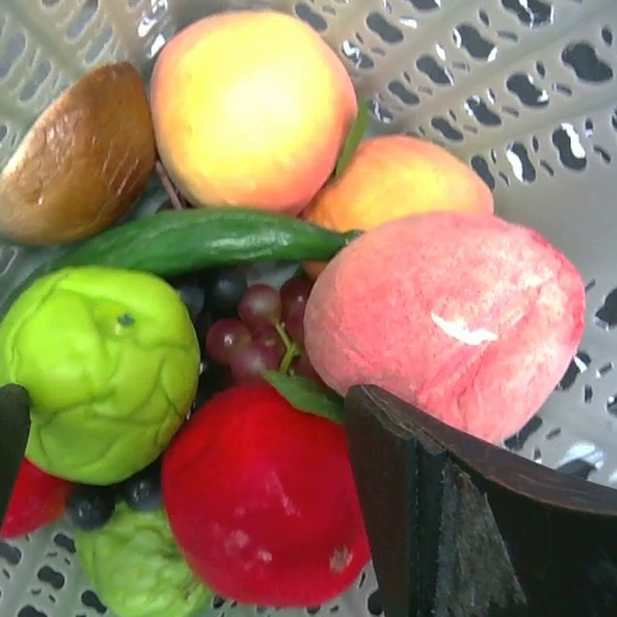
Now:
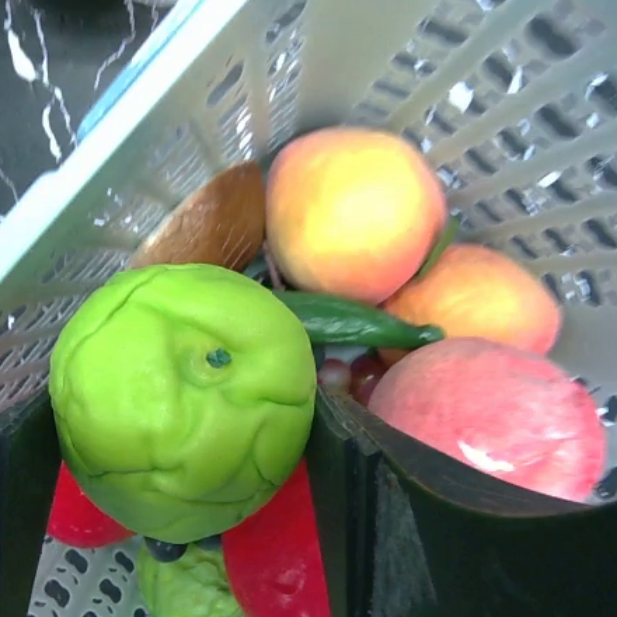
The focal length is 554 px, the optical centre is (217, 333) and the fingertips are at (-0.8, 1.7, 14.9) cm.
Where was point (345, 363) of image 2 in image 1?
[273, 289]
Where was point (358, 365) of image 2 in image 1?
[286, 288]
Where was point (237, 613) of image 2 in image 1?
[189, 579]
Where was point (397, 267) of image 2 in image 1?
[309, 169]
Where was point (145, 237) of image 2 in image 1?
[4, 165]
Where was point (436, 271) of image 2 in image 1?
[353, 167]
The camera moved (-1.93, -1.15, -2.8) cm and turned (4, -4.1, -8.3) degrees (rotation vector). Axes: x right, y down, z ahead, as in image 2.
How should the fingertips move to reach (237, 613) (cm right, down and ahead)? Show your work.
In image 1: (189, 579)
Lens distortion: small
Corrected for the turn = (189, 579) rotated by (-4, 4.1, 8.3) degrees = (189, 622)
Shift in x = 189 - 237 = -48 px
Pixels from centre = 189 - 217 = -28 px
Depth = (focal length * move right - pixels from centre * move ahead) / shift = (554 * (-1.93) - (-28) * (-2.8)) / (-48) = (-1069.22 - 78.4) / (-48) = -1147.62 / (-48) = 23.9 cm
Right of the camera: about 0.9 cm
Down from the camera: about 12.2 cm
Offset = (right, down, depth) - fingertips = (0.9, 12.2, 23.9) - (-0.8, 1.7, 14.9) = (1.7, 10.5, 9.0) cm
If I closed now, would that point be between the fingertips? no
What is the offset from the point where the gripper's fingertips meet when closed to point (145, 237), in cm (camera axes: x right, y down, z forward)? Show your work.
In image 1: (4, 165)
Lens distortion: small
Corrected for the turn = (4, 165) rotated by (-4, 4.1, 8.3) degrees = (74, 185)
Shift in x = 74 - 145 = -71 px
Pixels from centre = 74 - 217 = -143 px
Depth = (focal length * move right - pixels from centre * move ahead) / shift = (554 * (-1.93) - (-143) * (-2.8)) / (-71) = (-1069.22 - 400.4) / (-71) = -1469.62 / (-71) = 20.7 cm
Right of the camera = (x - centre x) * depth / focal length = (145 - 217) * 20.7 / 554 = -2.7 cm
Down from the camera = (y - centre y) * depth / focal length = (237 - 333) * 20.7 / 554 = -3.6 cm
Offset = (right, down, depth) - fingertips = (-2.7, -3.6, 20.7) - (-0.8, 1.7, 14.9) = (-1.9, -5.3, 5.8) cm
If I closed now, would that point be between the fingertips? no
